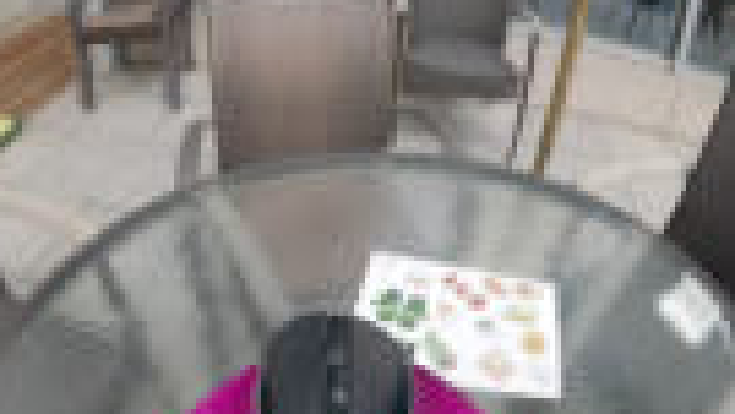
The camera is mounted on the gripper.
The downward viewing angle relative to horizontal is 39°.
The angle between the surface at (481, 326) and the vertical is 90°.
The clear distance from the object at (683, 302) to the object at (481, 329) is 5.9 inches.
